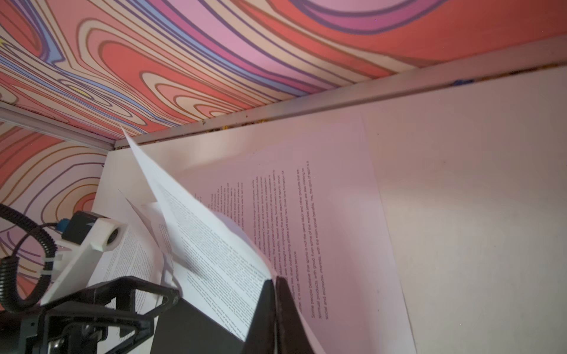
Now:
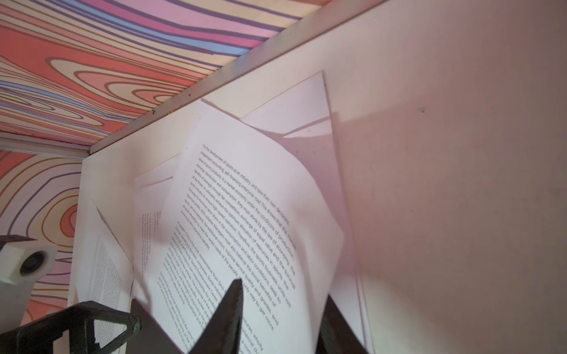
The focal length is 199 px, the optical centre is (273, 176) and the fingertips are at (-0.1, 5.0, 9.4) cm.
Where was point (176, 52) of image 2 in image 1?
[244, 82]
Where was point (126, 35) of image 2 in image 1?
[207, 61]
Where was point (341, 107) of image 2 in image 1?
[381, 156]
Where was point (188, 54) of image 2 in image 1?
[254, 86]
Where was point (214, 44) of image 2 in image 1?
[282, 85]
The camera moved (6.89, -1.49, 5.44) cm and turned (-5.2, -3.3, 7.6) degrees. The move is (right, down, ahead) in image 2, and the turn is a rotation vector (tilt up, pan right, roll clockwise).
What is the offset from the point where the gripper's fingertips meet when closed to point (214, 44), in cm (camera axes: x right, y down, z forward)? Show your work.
In image 1: (282, 85)
Lens distortion: small
Corrected for the turn = (282, 85) rotated by (5.2, 3.3, -7.6) degrees = (280, 61)
Disparity in x = 280 - 214 = 66 px
Pixels from centre = 280 - 273 = 7 px
Depth = (focal length × move right - pixels from centre × move ahead) / disparity = (199 × 6.89 - 7 × 5.44) / 66 = (1371.11 - 38.08) / 66 = 1333.03 / 66 = 20.2 cm
Right of the camera ≈ -5.9 cm
Down from the camera ≈ -12.6 cm
Offset = (right, down, depth) - fingertips = (-5.9, -12.6, 20.2) - (-0.1, 5.0, 9.4) = (-5.8, -17.6, 10.8) cm
If I closed now, would that point be between the fingertips? no
